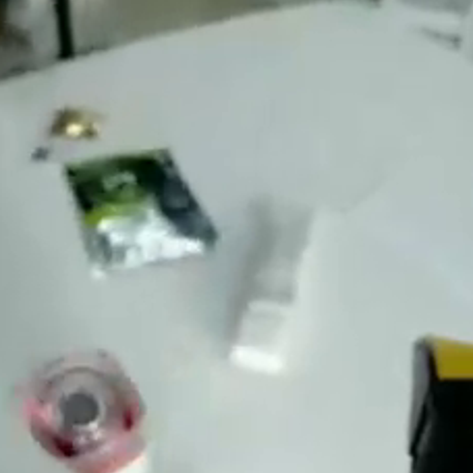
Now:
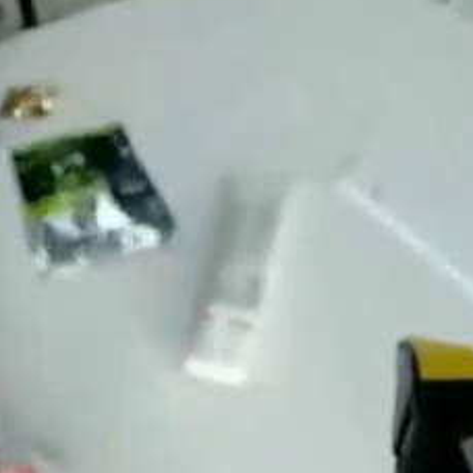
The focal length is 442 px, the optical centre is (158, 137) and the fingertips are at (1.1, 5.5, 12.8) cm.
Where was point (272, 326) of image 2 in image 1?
[303, 327]
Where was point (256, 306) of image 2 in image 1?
[291, 307]
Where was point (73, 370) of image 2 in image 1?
[126, 357]
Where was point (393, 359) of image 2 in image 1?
[409, 360]
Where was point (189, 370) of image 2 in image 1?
[233, 358]
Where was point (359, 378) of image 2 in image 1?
[379, 376]
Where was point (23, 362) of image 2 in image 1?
[79, 349]
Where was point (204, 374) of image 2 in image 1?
[246, 361]
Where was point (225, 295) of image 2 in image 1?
[263, 295]
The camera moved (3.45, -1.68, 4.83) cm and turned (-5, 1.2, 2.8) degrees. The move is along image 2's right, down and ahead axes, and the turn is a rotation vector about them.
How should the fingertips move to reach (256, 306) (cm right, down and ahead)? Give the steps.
Same point in image 1: (291, 307)
Lens distortion: significant, but it mostly cancels in the depth
Corrected for the turn = (291, 307) rotated by (5, -1.2, -2.8) degrees = (284, 257)
Shift in y = 257 - 306 = -49 px
Pixels from centre = 257 - 137 = 120 px
Depth = (focal length * move down - pixels from centre * move ahead) / shift = (442 * (-1.68) - 120 * 4.83) / (-49) = (-742.56 - 579.6) / (-49) = -1322.16 / (-49) = 27.0 cm
Right of the camera: about 6.4 cm
Down from the camera: about 11.1 cm
Offset = (right, down, depth) - fingertips = (6.4, 11.1, 27.0) - (1.1, 5.5, 12.8) = (5.3, 5.6, 14.2) cm
If I closed now, would that point be between the fingertips? no
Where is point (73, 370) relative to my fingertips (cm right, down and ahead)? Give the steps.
Same point in image 1: (126, 357)
Lens distortion: too large to triangulate
Estimated depth: about 26.3 cm
Right of the camera: about -5.7 cm
Down from the camera: about 15.6 cm
Offset = (right, down, depth) - fingertips = (-5.7, 15.6, 26.3) - (1.1, 5.5, 12.8) = (-6.8, 10.1, 13.5) cm
If I closed now, would that point be between the fingertips? no
